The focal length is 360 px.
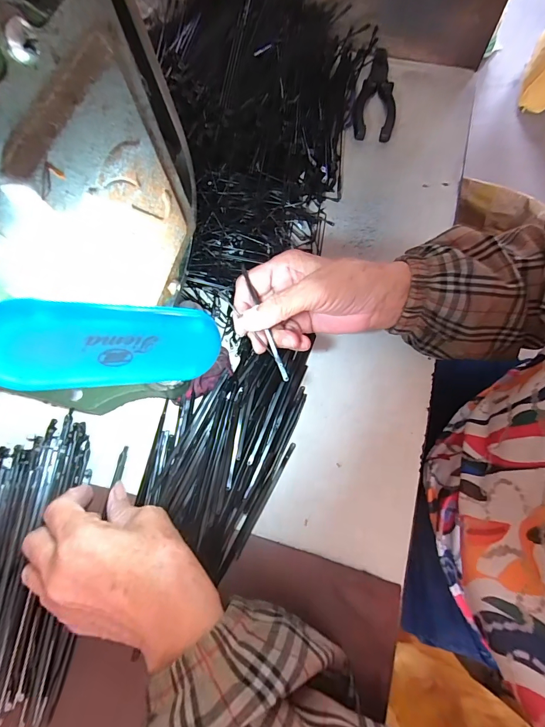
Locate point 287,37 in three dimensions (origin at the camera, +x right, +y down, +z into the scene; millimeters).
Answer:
(17, -373, 387)

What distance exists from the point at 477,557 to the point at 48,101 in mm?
363

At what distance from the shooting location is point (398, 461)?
30.6 cm

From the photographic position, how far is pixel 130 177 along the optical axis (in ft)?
0.46

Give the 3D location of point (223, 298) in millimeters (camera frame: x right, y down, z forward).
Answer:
(-49, -68, 363)

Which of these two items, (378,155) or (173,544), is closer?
(173,544)

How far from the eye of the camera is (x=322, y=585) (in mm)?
284

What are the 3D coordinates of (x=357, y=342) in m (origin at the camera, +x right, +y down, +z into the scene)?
(0.083, -0.021, 0.341)

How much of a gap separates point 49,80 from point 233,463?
0.862 ft

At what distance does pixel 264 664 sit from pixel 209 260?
1.049 ft

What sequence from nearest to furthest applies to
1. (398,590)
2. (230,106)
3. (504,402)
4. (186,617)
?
(186,617) < (398,590) < (504,402) < (230,106)

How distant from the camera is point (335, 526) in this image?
29.6cm

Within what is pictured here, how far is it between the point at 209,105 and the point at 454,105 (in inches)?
12.83

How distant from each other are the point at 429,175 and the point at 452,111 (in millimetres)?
123

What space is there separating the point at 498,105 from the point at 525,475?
1822mm

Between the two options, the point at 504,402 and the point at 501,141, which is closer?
the point at 504,402

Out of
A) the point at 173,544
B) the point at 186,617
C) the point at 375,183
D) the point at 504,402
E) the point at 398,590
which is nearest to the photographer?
the point at 186,617

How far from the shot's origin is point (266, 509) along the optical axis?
0.30 metres

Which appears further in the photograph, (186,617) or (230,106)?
(230,106)

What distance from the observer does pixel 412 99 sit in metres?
0.45

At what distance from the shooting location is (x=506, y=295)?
0.921 feet

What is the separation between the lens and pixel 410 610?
411 mm

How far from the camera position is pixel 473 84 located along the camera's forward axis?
44.5 centimetres
